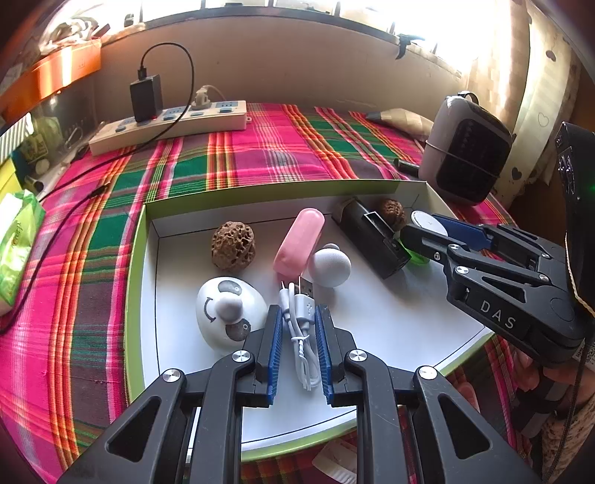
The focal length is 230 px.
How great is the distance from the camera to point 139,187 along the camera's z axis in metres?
0.185

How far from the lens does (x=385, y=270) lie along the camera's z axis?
149 millimetres

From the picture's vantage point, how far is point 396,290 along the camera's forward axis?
153 millimetres

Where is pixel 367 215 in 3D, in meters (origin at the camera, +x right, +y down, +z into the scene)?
(0.051, -0.028, 0.160)

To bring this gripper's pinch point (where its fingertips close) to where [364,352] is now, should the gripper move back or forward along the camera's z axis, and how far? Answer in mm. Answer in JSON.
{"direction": "back", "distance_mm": 51}

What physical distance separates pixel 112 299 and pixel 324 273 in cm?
14.6

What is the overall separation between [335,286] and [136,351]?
11.8 centimetres

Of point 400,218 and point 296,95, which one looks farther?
point 296,95

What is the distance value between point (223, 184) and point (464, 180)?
10.76 inches

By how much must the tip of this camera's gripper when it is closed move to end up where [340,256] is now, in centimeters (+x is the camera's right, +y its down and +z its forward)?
(2.5, -3.3, 0.3)

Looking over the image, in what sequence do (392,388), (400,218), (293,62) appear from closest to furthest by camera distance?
(392,388), (400,218), (293,62)

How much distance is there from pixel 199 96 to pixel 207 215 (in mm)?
243

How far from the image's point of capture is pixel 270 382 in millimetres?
71

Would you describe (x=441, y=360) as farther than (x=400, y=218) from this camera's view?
No

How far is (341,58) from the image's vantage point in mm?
357

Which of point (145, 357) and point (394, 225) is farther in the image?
point (394, 225)

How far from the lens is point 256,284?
141mm

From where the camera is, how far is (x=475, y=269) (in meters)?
0.096

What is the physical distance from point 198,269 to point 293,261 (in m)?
0.063

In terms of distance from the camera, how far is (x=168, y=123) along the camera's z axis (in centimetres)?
23.7

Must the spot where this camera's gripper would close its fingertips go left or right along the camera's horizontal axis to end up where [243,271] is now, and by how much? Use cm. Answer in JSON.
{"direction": "left", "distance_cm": 3.4}

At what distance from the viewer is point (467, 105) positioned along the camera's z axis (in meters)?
0.156

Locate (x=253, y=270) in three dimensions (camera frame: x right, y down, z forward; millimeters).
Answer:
(-28, 11, 147)

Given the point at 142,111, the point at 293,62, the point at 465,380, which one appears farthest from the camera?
the point at 293,62

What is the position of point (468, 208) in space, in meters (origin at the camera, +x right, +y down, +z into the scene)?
(0.238, -0.062, 0.250)

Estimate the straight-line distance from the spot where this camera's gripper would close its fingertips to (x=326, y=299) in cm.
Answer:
2.3

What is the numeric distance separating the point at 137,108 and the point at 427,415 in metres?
0.405
